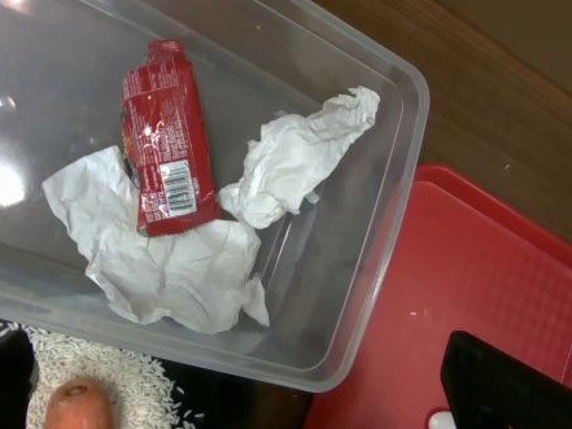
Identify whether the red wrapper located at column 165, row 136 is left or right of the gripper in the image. Left.
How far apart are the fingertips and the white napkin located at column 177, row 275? Approximately 17.1 cm.
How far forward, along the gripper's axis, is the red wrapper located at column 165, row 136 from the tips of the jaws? Approximately 17.0 cm.
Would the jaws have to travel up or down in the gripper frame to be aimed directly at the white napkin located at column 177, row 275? Down.
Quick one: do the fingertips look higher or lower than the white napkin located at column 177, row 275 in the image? Lower.
